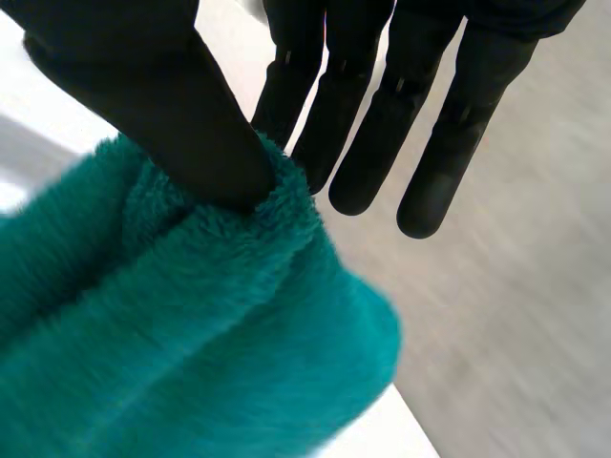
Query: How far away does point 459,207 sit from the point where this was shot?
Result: Approximately 0.676 m
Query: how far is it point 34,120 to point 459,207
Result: Approximately 0.633 m
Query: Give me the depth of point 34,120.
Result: Approximately 0.369 m
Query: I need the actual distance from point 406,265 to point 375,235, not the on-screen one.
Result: Approximately 0.091 m
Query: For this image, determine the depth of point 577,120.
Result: Approximately 0.616 m
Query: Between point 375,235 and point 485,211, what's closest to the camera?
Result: Point 485,211
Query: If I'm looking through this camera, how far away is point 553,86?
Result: Approximately 0.654 m
